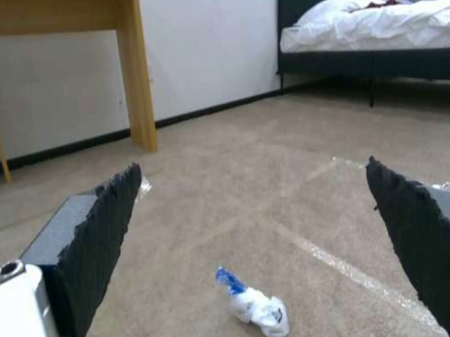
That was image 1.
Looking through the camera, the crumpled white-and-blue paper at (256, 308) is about 0.59 m away.
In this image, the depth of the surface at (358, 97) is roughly 2.45 m.
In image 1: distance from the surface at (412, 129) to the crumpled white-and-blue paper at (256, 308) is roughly 1.51 m
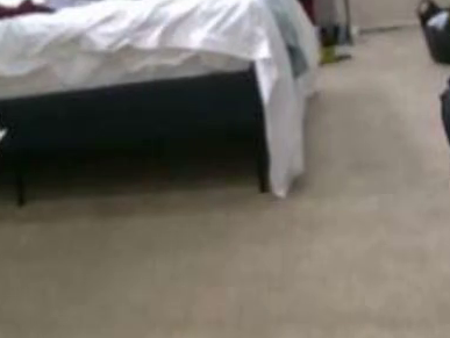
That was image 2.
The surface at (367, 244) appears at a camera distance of 1.54 m.
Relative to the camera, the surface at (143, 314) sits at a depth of 1.34 m.
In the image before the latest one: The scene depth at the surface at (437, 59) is 1.78 m.
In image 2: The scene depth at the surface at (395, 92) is 3.13 m.
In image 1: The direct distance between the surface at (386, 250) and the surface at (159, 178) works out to 0.99 m.
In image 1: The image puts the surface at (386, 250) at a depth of 0.77 m.
